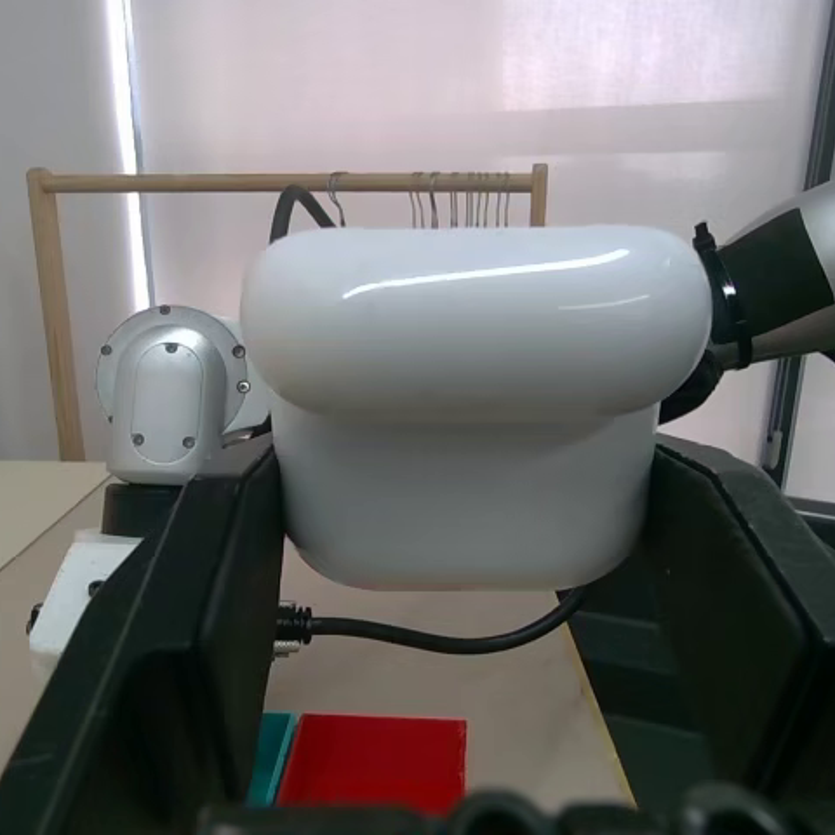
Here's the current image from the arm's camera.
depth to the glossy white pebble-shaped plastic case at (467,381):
7.4 cm
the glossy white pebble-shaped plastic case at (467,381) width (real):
4.7 cm
